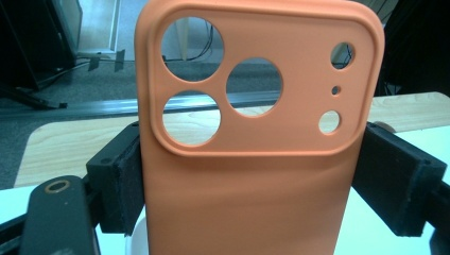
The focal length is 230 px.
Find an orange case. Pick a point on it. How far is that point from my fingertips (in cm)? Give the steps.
Where the fingertips would meet: pixel (245, 131), depth ≈ 11.2 cm
Orange case: pixel (247, 191), depth ≈ 8.3 cm
Forward = object depth - fingertip depth = 8.3 - 11.2 = -2.9 cm
Right of the fingertips ≈ -0.2 cm
Down from the fingertips ≈ 2.1 cm
Distance = sqrt(forward^2 + right^2 + down^2) = sqrt((-2.9)^2 + (-0.2)^2 + 2.1^2) = 3.6 cm
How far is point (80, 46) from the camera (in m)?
1.427
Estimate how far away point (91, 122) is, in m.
0.321
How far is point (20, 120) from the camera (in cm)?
103.0
